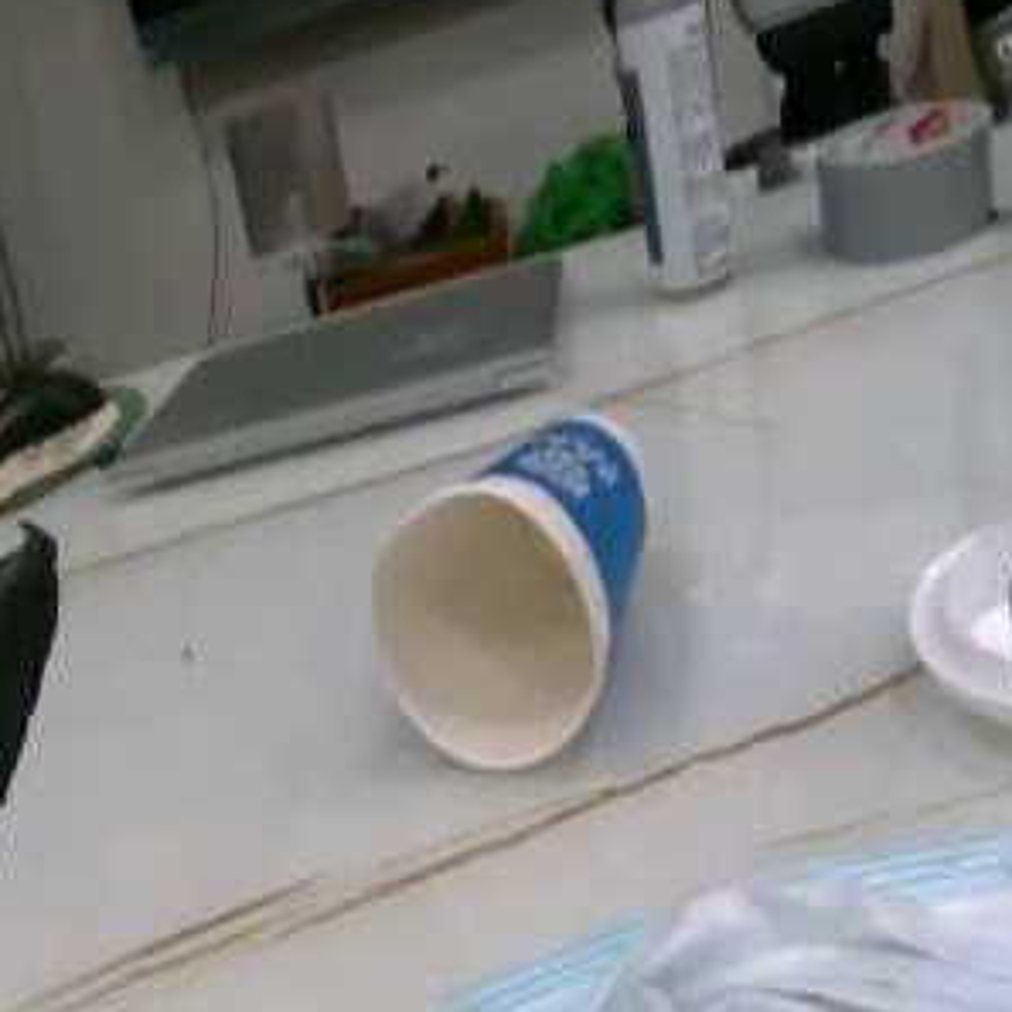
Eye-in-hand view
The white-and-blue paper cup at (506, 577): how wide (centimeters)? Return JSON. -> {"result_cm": 8.7}
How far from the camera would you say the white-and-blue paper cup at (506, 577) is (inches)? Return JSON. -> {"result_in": 16.1}
